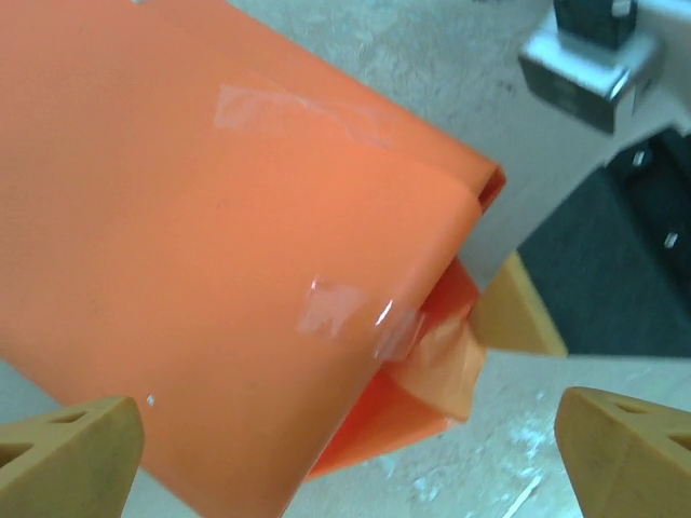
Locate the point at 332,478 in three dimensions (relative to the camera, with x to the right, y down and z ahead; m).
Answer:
(-0.004, 0.099, 0.186)

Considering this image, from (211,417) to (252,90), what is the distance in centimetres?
11.5

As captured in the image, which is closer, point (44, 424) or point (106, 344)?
point (44, 424)

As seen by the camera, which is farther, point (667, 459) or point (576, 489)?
point (576, 489)

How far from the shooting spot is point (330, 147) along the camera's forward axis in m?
0.151

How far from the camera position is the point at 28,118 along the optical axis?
15.0cm

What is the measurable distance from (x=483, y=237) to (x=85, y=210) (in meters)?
0.182

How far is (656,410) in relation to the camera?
7.8 centimetres

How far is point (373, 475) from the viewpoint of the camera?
18.8 centimetres

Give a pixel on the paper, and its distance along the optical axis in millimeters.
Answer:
(217,215), 142 millimeters

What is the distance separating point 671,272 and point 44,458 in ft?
0.493

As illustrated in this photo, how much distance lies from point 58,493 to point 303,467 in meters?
0.068

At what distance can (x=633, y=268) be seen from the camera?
4.63 inches

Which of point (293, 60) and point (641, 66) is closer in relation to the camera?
point (641, 66)

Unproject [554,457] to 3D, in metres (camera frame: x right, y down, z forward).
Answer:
(0.099, 0.093, 0.194)

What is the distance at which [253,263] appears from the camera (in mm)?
138

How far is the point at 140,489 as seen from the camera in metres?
0.181

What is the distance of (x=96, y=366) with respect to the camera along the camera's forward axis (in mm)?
128
